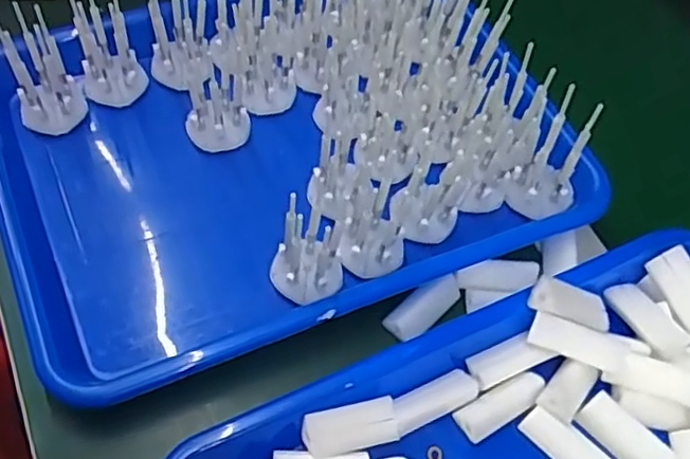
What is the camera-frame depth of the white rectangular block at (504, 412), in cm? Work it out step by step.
Edge pixels: (462, 431), (543, 378)
Actual size across the line of sight ≈ 4.9 cm
Apparent size = √((543 − 462)² + (431 − 378)²) = 97 px
Focal length ≈ 670 px
Depth = focal length × actual size ÷ apparent size = 670 × 4.9 ÷ 97 = 33.8 cm
